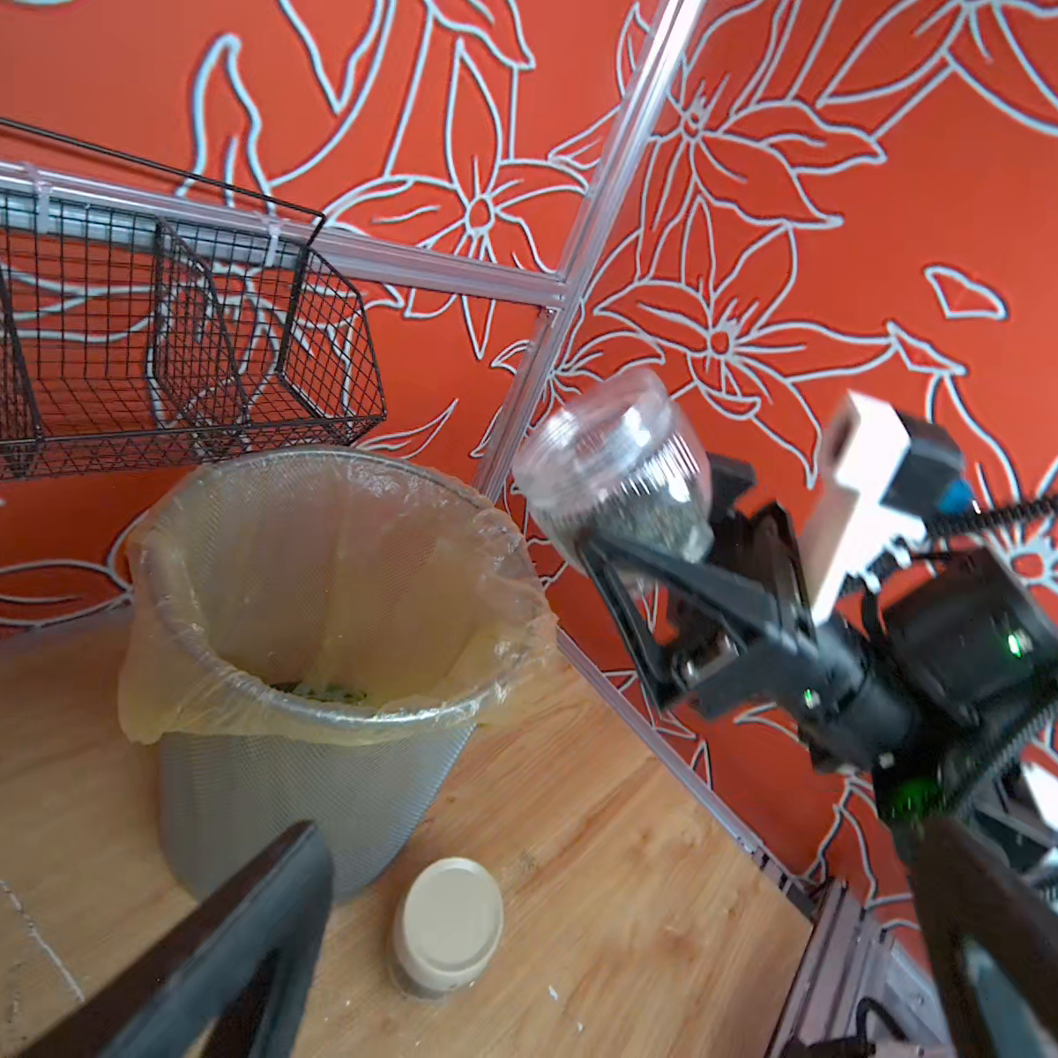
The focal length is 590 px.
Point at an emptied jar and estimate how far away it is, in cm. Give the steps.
Location: (609, 468)
Edges: (544, 532), (699, 444)
Span in pixels = sqrt((699 - 544)**2 + (532 - 444)**2) = 178 px
True span ~ 7.4 cm
Depth = focal length * true span / span in pixels = 590 * 7.4 / 178 = 24.5 cm
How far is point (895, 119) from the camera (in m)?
0.603
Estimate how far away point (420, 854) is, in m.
0.568
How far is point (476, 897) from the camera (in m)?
0.484
